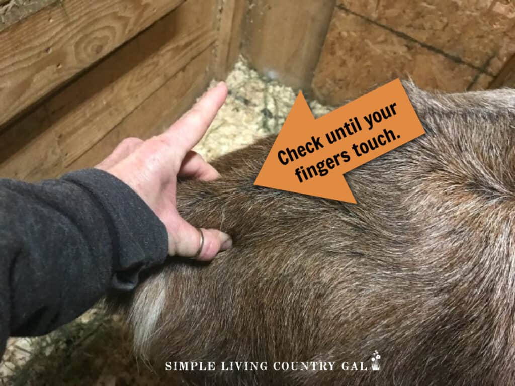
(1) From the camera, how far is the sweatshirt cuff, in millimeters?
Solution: 499
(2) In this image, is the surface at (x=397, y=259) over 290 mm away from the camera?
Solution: Yes.
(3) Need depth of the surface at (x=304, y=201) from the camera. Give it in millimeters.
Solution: 566
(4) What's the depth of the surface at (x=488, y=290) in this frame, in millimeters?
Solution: 525
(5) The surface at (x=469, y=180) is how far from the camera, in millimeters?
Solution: 558
